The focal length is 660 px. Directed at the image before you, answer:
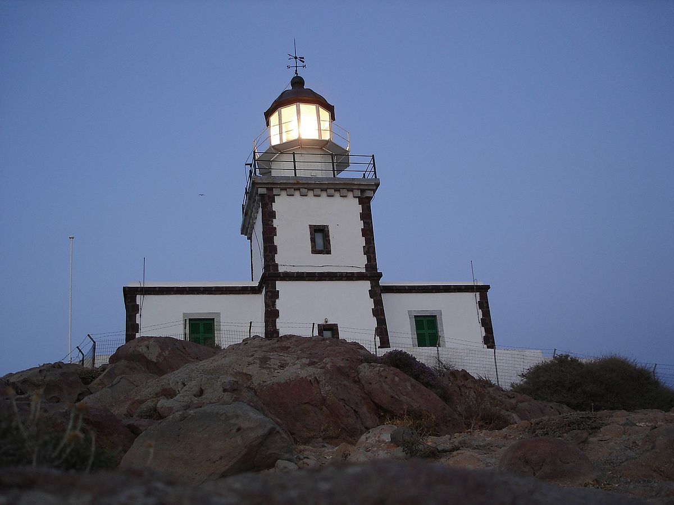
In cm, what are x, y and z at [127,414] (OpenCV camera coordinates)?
(-367, 285, 1153)

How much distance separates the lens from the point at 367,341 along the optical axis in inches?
842

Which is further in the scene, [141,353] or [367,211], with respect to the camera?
[367,211]

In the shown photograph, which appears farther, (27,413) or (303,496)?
(27,413)

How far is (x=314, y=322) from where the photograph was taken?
2148 centimetres

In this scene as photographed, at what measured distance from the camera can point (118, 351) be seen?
16.4 metres

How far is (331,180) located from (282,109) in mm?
4084

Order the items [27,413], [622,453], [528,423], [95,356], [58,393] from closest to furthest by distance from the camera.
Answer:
[27,413] → [622,453] → [528,423] → [58,393] → [95,356]

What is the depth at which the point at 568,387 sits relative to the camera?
1872 cm

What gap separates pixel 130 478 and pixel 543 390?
17599mm

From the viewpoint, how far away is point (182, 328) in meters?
21.8

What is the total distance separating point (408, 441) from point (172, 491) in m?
7.74

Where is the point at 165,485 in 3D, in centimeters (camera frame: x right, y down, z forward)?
(-71, 97, 274)

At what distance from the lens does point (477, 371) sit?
2048cm

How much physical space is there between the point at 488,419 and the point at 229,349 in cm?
613

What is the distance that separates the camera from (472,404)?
13859 mm

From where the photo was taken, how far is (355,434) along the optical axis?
12039 mm

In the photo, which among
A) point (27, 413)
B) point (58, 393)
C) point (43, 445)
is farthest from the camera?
point (58, 393)

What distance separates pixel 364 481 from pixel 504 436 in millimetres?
9330

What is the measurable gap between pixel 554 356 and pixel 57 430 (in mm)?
17434

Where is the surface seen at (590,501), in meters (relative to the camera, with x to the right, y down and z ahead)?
(1.44, 1.42, 3.73)

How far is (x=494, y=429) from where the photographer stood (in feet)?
43.3

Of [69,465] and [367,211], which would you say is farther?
[367,211]
